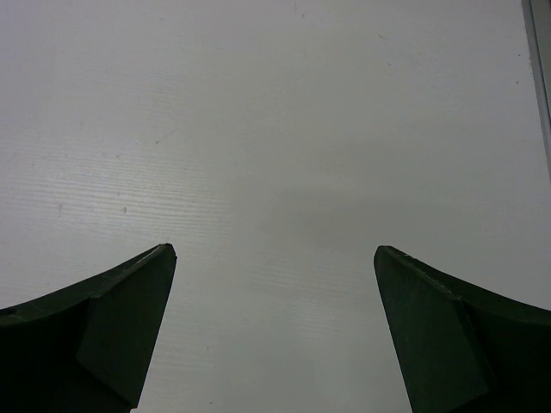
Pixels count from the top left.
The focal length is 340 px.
The distance between the lens and pixel x=126, y=305 is 0.10 m.
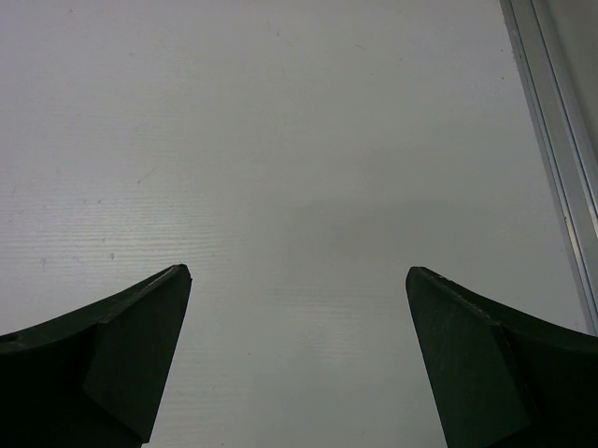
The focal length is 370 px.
The distance between the lens and pixel x=325, y=421 is 0.27 m.
